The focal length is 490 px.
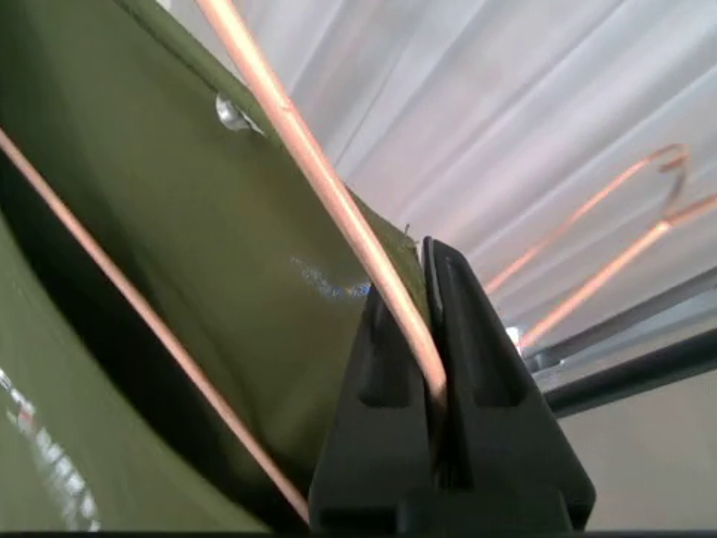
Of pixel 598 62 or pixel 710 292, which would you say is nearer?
pixel 598 62

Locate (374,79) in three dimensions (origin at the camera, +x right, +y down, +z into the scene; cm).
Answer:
(2.8, -33.1, 84.8)

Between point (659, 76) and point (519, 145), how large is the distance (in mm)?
269

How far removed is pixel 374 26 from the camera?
766 millimetres

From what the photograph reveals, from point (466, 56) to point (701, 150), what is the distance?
1.783 ft

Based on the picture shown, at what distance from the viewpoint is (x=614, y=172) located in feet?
3.337

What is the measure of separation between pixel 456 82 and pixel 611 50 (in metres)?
0.266

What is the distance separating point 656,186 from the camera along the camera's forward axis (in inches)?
40.85

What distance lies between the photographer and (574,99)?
2.914ft

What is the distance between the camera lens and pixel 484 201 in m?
1.126

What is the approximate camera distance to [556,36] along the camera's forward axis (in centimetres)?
78.8

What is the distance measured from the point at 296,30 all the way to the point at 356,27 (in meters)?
0.095

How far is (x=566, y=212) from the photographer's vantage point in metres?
1.132

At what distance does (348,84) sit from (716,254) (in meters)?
1.067

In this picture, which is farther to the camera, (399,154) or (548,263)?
(548,263)

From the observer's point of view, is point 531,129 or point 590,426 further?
point 590,426

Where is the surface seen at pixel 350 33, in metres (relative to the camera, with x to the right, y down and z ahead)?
(-0.013, -0.378, 0.778)

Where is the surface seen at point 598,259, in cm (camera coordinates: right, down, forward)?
(64.3, -2.6, 127.7)

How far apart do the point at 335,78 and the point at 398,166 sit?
0.811 feet

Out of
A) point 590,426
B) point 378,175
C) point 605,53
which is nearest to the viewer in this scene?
point 605,53

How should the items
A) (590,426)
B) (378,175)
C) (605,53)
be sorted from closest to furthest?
1. (605,53)
2. (378,175)
3. (590,426)

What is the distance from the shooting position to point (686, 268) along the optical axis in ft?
4.208

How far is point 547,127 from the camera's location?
94.6 centimetres
